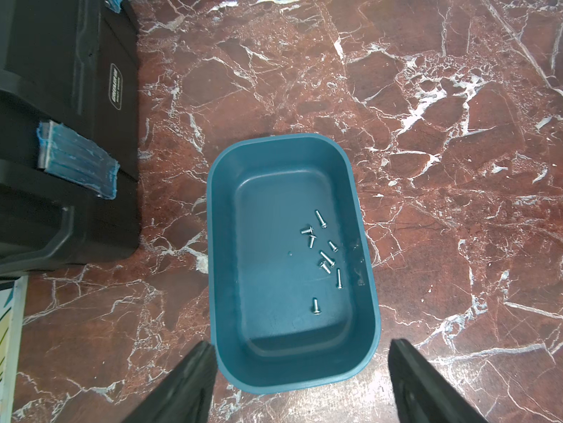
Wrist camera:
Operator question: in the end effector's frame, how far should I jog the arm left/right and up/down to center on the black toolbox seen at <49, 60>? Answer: You'd move 23.3 centimetres to the left and 10.7 centimetres up.
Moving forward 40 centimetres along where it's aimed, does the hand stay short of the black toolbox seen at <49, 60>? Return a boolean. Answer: False
